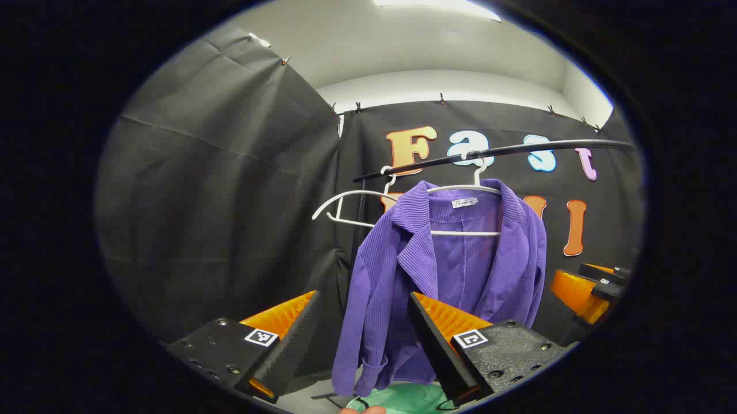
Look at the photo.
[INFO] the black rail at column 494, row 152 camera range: 29 centimeters.
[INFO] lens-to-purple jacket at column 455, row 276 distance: 30 centimeters.
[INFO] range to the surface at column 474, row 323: 8 centimeters.
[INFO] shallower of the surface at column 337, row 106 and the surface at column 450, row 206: The surface at column 450, row 206.
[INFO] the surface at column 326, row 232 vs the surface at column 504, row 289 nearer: The surface at column 504, row 289.
